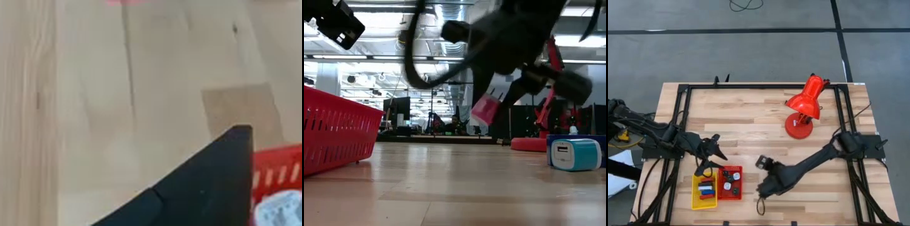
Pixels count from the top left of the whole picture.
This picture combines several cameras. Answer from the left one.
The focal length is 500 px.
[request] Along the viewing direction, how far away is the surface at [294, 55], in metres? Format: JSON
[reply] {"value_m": 0.34}
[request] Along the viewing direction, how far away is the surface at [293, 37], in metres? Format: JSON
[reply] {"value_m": 0.35}
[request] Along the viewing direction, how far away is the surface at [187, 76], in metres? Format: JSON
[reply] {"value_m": 0.34}
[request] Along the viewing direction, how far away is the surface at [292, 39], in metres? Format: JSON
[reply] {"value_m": 0.35}
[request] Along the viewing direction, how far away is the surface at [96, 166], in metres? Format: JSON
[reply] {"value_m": 0.30}
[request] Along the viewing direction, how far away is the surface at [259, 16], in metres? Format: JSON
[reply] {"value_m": 0.36}
